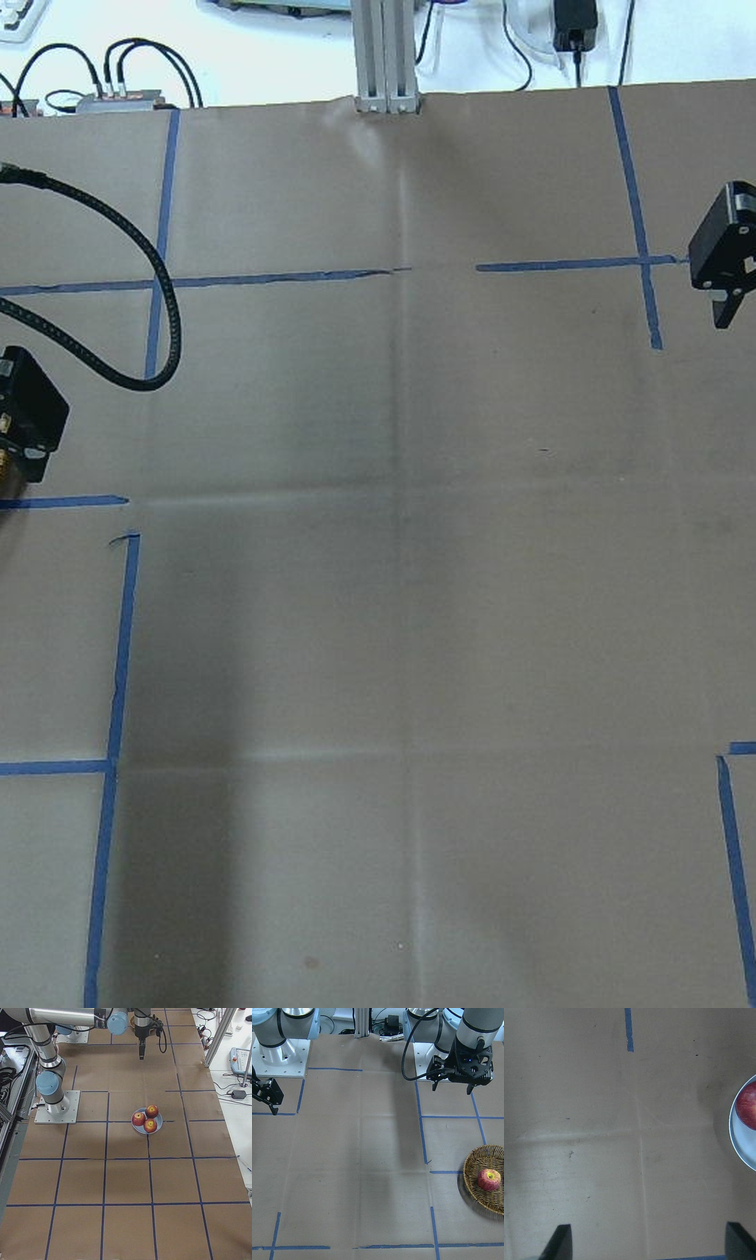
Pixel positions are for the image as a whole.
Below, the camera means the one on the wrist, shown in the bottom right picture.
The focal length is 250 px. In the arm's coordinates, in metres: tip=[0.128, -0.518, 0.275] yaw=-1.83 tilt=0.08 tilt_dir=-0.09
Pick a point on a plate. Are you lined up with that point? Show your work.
Plate: pixel (741, 1139)
Where the gripper would land: (638, 1166)
Offset right in the image ≈ 0.172 m
Offset up in the image ≈ 0.043 m
Image right, in the arm's axes = (cos(yaw), sin(yaw)) = (cos(-1.83), sin(-1.83)) = (-0.256, -0.967)
Image up, in the arm's axes = (-sin(yaw), cos(yaw)) = (0.967, -0.256)
Move = offset right × image right + offset up × image up = 0.172 × (-0.256, -0.967) + 0.043 × (0.967, -0.256) = (-0.002, -0.177) m
Target = tip + move = (0.128, -0.518) + (-0.002, -0.177) = (0.126, -0.695) m
Distance to move = √((-0.002)² + (-0.177)²) = 0.177 m
Lined up (within 0.02 m)? 0.177 ≥ 0.02, so no
